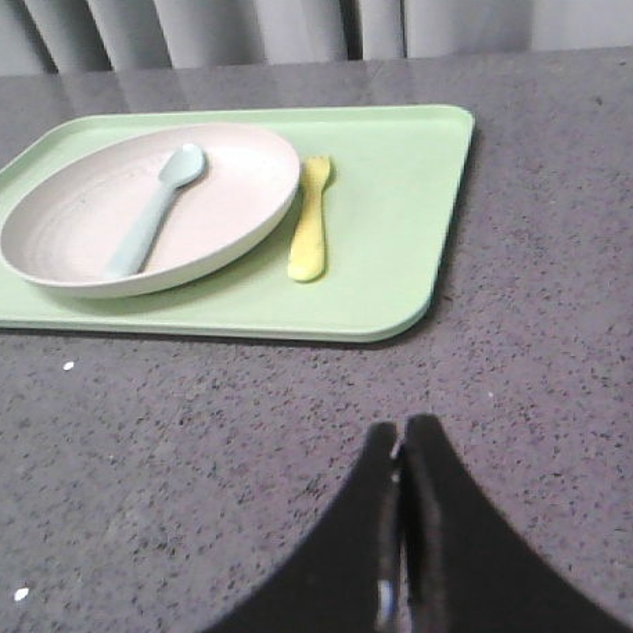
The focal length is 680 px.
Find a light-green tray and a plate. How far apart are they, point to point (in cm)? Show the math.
Light-green tray: at (399, 155), depth ≈ 51.4 cm
Plate: at (64, 230), depth ≈ 47.3 cm
Gap in the image plane ≈ 23.8 cm
Depth gap = 51.4 − 47.3 = 4.1 cm
Straight-line distance = √(gap in the image plane² + depth gap²) = √(23.8² + 4.1²) = 24.2 cm
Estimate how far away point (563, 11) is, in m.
0.630
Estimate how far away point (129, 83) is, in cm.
70.1
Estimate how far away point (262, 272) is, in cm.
41.9
